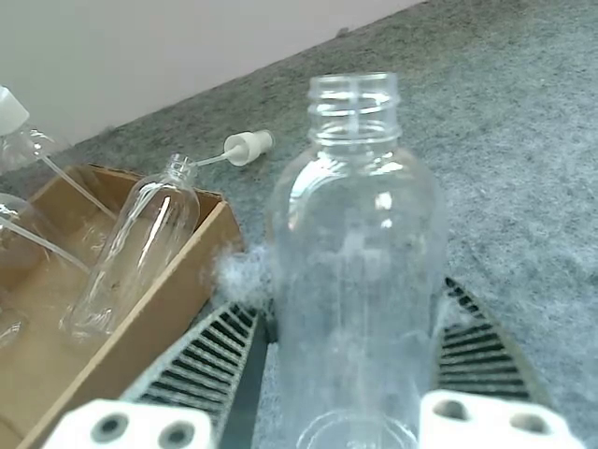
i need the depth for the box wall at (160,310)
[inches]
approx. 8.4 in
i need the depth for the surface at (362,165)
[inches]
approx. 3.6 in
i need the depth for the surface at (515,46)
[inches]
approx. 14.3 in
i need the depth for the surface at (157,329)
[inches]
approx. 8.5 in
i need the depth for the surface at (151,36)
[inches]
approx. 15.3 in
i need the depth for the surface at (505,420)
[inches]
approx. 2.7 in
